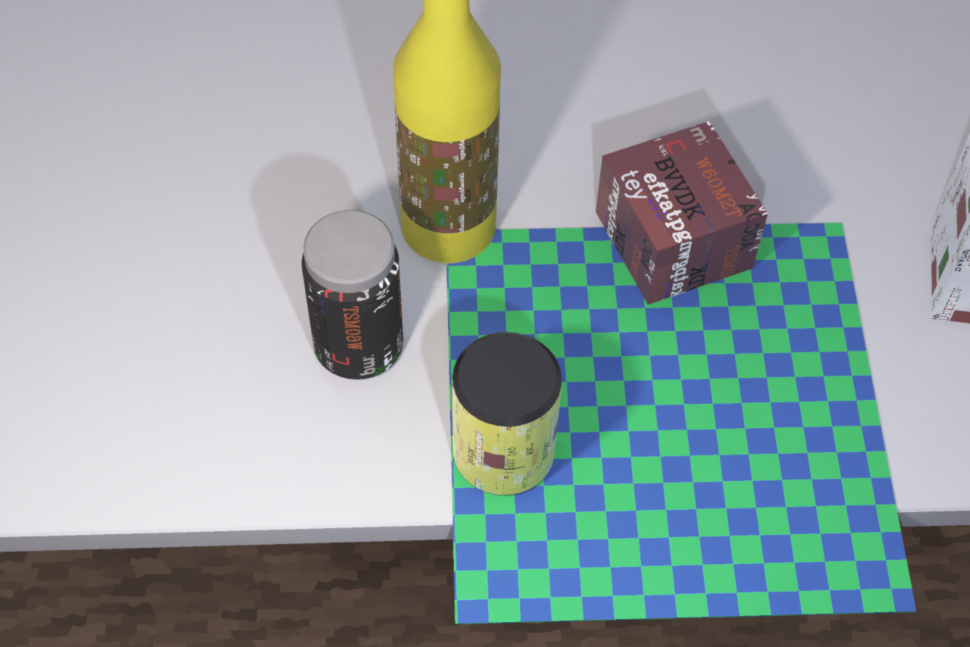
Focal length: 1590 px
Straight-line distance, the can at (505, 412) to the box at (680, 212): 237 millimetres.
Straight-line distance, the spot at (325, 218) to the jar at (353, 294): 59 millimetres.
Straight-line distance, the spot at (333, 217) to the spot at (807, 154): 431 millimetres.
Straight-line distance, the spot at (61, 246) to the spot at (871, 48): 706 millimetres.
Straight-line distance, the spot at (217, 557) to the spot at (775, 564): 1149 millimetres.
